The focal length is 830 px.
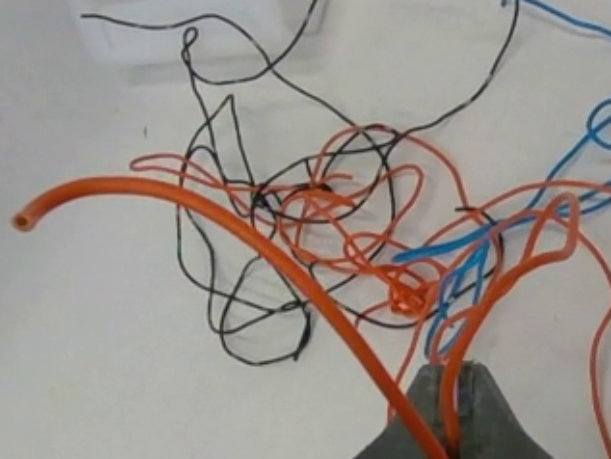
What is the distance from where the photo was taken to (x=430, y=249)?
319 millimetres

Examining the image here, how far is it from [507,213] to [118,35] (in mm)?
215

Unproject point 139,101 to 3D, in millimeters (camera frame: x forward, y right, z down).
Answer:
(457, -82, -65)

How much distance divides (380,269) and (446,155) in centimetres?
5.3

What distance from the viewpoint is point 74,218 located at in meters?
0.45

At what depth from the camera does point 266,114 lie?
400 mm

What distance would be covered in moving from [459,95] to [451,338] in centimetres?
10.4

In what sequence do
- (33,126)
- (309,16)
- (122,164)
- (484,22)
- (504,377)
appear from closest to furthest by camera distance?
(504,377) < (484,22) < (309,16) < (122,164) < (33,126)

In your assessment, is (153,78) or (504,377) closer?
(504,377)

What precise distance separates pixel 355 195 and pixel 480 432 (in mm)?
250

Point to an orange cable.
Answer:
(226, 220)

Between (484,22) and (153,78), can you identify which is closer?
(484,22)

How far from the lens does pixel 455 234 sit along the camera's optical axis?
12.40 inches

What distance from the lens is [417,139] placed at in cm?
34.2

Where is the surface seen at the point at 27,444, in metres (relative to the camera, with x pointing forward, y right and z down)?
(0.409, -0.125, 0.100)

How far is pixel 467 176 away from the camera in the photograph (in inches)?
12.70

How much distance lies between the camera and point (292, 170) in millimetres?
377

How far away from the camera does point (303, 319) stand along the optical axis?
343mm
